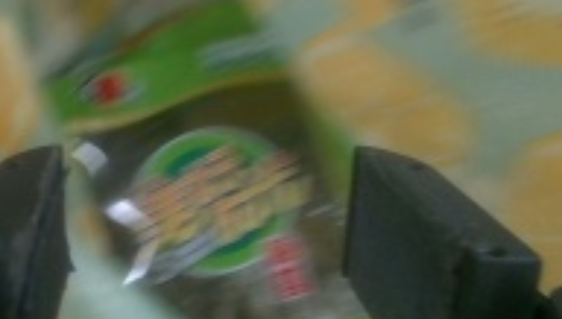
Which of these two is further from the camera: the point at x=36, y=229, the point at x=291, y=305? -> My answer is the point at x=291, y=305.
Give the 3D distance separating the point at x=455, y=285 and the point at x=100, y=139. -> Around 162 mm, point to point.
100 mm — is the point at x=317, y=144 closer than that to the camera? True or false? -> False.
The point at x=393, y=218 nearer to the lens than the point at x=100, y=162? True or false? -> True.
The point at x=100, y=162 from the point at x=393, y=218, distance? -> Around 143 mm, point to point.
